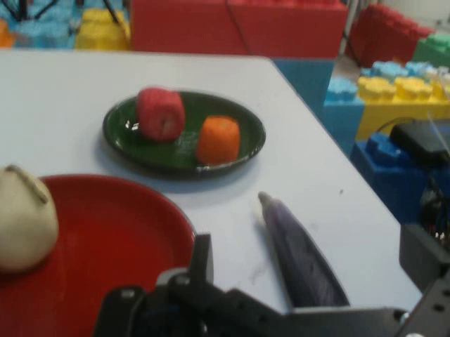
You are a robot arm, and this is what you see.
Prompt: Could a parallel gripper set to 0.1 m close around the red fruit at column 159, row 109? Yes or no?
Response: yes

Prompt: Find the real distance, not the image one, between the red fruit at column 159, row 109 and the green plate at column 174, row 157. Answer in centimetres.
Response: 6.8

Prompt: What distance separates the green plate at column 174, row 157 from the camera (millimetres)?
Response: 578

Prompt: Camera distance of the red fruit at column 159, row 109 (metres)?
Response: 0.573

